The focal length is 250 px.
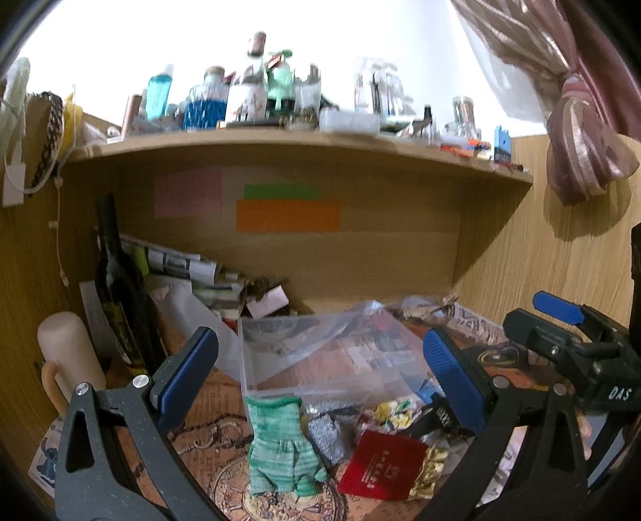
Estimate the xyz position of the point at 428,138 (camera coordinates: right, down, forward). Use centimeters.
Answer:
(14.2, -16.0, 27.5)

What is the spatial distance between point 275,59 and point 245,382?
49.2 cm

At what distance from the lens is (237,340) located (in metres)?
0.382

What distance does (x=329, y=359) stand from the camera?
0.397 m

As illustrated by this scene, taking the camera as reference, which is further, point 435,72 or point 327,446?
point 435,72

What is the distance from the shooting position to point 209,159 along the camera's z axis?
0.339 meters

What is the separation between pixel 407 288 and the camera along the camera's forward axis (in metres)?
0.564

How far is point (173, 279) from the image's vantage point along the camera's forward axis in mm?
323

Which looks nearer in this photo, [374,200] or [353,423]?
[353,423]

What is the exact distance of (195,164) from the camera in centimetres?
38.9

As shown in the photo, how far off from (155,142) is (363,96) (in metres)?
0.372

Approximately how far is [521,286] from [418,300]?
0.866 ft

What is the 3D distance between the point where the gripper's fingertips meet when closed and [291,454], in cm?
15.0

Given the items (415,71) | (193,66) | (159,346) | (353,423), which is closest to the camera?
(353,423)

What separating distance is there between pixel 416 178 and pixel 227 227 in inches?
16.14

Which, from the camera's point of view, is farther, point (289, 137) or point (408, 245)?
point (408, 245)

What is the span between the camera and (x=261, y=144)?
0.242 meters

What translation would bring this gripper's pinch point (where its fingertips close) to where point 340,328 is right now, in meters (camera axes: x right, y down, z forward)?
(0.040, 0.101, 0.342)

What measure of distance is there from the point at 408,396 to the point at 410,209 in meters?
0.383

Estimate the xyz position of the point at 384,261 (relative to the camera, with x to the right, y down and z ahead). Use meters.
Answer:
(0.143, 0.005, 0.534)

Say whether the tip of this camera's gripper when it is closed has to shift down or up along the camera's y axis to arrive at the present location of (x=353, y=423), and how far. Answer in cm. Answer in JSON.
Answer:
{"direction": "down", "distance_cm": 14.0}

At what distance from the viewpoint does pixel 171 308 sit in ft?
1.008

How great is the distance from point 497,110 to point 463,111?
108 millimetres

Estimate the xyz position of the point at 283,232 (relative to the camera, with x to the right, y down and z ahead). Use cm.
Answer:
(-7.3, -5.2, 47.5)

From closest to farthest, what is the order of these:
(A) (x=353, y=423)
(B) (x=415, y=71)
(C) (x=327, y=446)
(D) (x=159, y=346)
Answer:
1. (C) (x=327, y=446)
2. (A) (x=353, y=423)
3. (D) (x=159, y=346)
4. (B) (x=415, y=71)

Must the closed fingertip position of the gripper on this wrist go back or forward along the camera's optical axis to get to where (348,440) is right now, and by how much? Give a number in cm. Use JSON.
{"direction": "forward", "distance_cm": 7.2}

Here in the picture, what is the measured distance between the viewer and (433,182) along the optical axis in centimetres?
50.5
